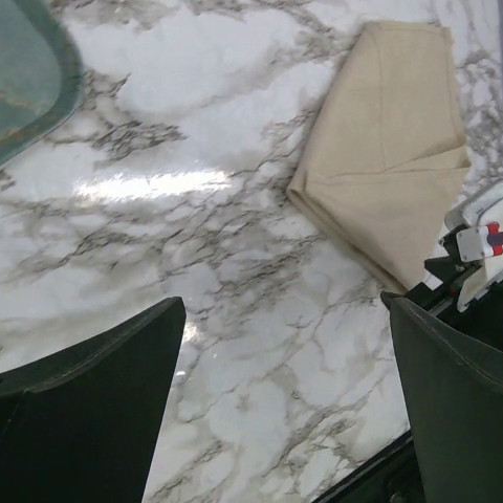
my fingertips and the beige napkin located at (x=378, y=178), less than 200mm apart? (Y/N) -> N.
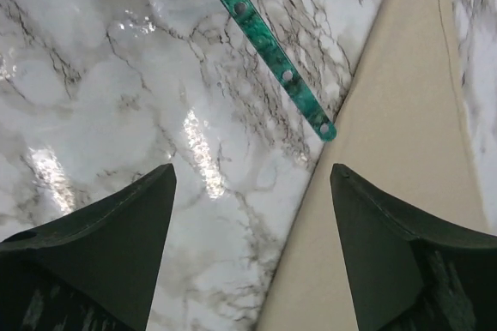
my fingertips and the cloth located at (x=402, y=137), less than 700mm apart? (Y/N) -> Y.
